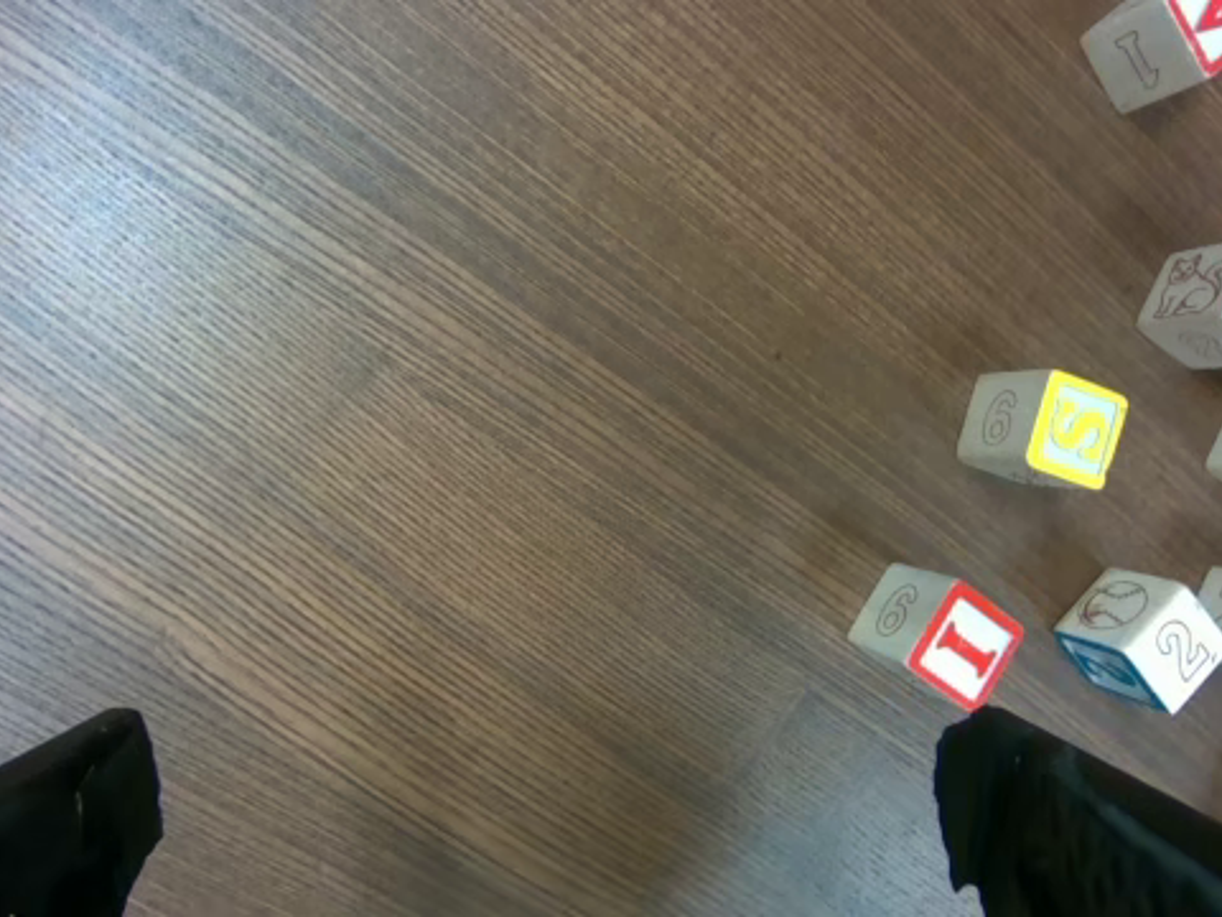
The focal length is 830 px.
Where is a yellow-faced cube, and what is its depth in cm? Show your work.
Position in the image: (1045, 424)
Endpoints: (1024, 481), (1060, 372)
Apparent size = √((1060 − 1024)² + (481 − 372)²) = 115 px
Real size ≈ 3.3 cm
Depth = focal length × real size / apparent size = 830 × 3.3 / 115 = 23.8 cm
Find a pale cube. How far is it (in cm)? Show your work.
Position in the image: (1146, 645)
Endpoints: (1097, 684), (1191, 591)
Apparent size = √((1191 − 1097)² + (684 − 591)²) = 132 px
Real size ≈ 4.2 cm
Depth = focal length × real size / apparent size = 830 × 4.2 / 132 = 26.4 cm
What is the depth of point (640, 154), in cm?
24.2
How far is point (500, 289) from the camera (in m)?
0.234
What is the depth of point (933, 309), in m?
0.265
